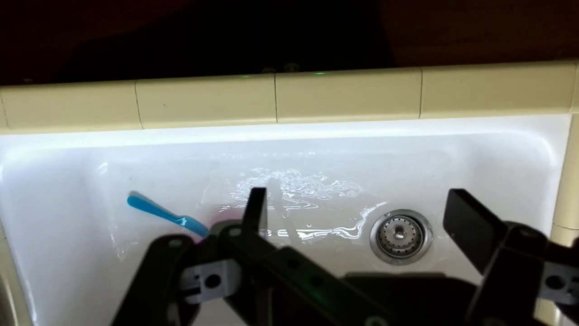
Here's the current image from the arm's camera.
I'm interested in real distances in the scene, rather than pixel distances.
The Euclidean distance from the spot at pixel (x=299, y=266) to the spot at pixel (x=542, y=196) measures 49.4 cm.
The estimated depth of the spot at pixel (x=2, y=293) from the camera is 45.7 cm.
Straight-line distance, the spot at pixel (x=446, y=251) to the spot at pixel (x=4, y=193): 69.3 cm.
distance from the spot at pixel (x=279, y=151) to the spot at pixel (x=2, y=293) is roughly 43.8 cm
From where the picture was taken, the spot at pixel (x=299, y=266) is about 9.1 cm away.
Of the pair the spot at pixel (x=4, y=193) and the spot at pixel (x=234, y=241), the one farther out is the spot at pixel (x=4, y=193).
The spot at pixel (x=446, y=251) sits 60.7 cm from the camera.
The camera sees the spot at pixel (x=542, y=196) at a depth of 45.0 cm.
